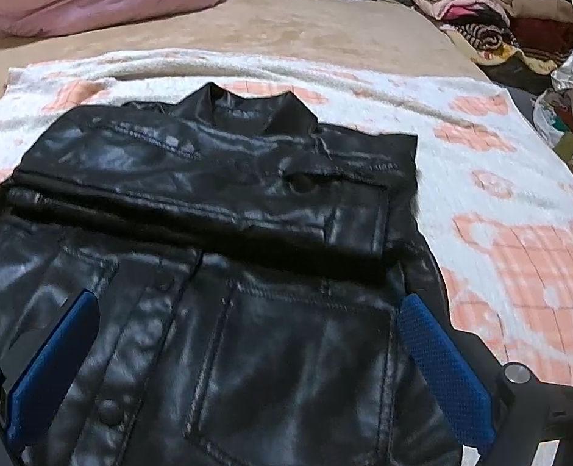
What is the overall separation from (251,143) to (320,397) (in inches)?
10.72

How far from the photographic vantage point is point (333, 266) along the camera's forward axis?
12.03 inches

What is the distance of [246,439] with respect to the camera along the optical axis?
21.1 cm

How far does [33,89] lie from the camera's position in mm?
524

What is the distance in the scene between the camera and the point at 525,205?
1.371 ft

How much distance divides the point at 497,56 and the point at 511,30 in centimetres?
18.2

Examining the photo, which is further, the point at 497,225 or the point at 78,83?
the point at 78,83

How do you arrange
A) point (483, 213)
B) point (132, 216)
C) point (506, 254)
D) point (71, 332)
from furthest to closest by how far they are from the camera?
point (483, 213)
point (506, 254)
point (132, 216)
point (71, 332)

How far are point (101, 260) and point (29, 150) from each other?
190mm

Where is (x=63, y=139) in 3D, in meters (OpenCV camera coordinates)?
(-0.256, -0.103, 0.365)

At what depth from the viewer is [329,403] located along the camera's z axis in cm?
23.4

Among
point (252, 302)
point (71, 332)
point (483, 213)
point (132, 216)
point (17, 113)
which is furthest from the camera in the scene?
point (17, 113)

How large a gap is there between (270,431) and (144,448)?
8.0 centimetres

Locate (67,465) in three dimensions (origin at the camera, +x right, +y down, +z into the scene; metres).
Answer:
(-0.128, 0.150, 0.168)

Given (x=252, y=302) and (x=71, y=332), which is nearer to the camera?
(x=71, y=332)

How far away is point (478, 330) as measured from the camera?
0.282m

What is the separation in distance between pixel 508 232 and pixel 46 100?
0.710m

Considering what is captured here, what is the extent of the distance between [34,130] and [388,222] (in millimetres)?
488

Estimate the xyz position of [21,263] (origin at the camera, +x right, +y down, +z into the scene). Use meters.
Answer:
(-0.222, 0.033, 0.259)

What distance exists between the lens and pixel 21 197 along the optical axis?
312mm

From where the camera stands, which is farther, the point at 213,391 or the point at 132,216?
the point at 132,216

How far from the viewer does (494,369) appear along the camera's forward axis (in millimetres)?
77

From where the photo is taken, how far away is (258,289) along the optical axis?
292 mm
